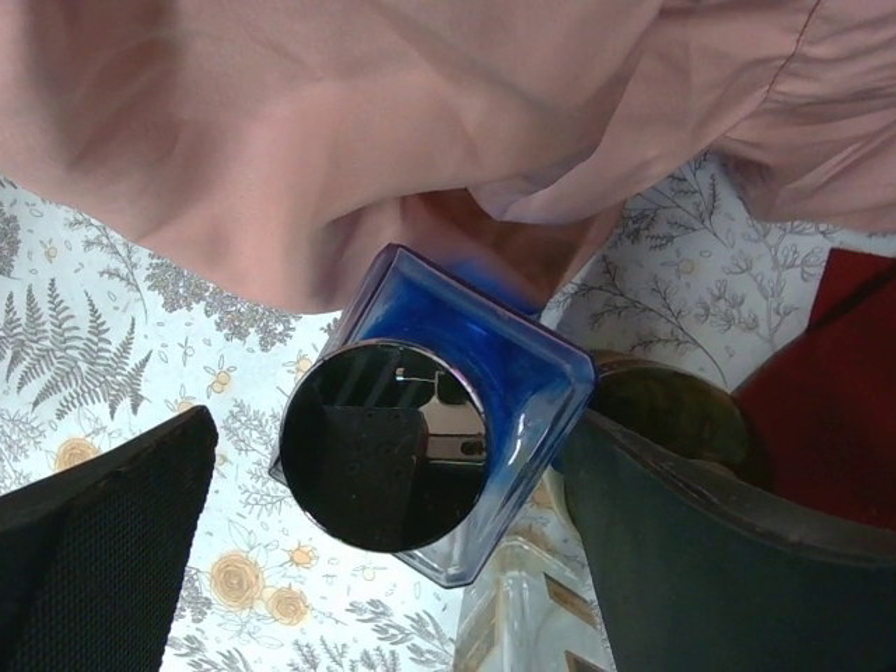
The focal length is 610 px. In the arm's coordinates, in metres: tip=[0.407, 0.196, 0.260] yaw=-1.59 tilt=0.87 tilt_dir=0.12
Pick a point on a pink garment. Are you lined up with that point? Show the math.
Pink garment: at (244, 126)
Spot straight below the gripper: (388, 417)
Error right in the image ≈ -0.026 m
Error up in the image ≈ 0.065 m
Image right, in the arm's axes = (cos(yaw), sin(yaw)) = (cos(-1.59), sin(-1.59)) = (-0.019, -1.000)
Image up, in the arm's axes = (-sin(yaw), cos(yaw)) = (1.000, -0.019)
Move = error right × image right + error up × image up = -0.026 × (-0.019, -1.000) + 0.065 × (1.000, -0.019) = (0.065, 0.025) m
Target = tip + move = (0.407, 0.196) + (0.065, 0.025) = (0.472, 0.221) m
Length of the move = √(0.065² + 0.025²) = 0.070 m
Lined up (within 0.02 m)? 0.070 ≥ 0.02, so no
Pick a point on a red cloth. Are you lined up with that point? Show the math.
Red cloth: at (863, 399)
Spot straight below the gripper: (388, 417)
Error right in the image ≈ 0.196 m
Error up in the image ≈ -0.012 m, ignoring height (the point only appears above the landing spot because of the viewpoint)
Image right, in the arm's axes = (cos(yaw), sin(yaw)) = (cos(-1.59), sin(-1.59)) = (-0.019, -1.000)
Image up, in the arm's axes = (-sin(yaw), cos(yaw)) = (1.000, -0.019)
Move = error right × image right + error up × image up = 0.196 × (-0.019, -1.000) + (-0.012) × (1.000, -0.019) = (-0.016, -0.196) m
Target = tip + move = (0.407, 0.196) + (-0.016, -0.196) = (0.391, 0.000) m
Length of the move = √((-0.016)² + (-0.196)²) = 0.197 m
Lined up (within 0.02 m)? 0.197 ≥ 0.02, so no
